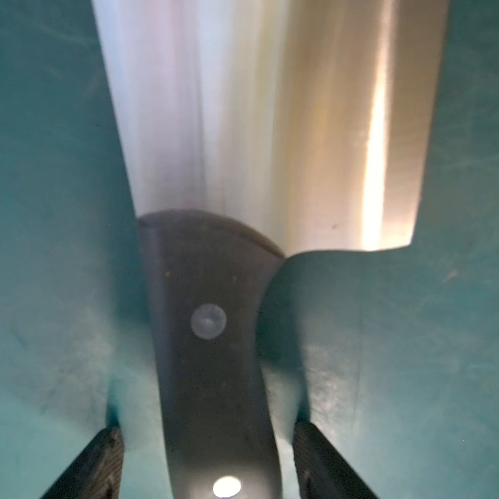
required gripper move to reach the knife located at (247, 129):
Right by 0.8 cm, then up by 8.5 cm, then forward by 0.3 cm
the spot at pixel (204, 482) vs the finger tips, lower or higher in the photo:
Lower
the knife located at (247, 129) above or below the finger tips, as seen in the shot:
Above
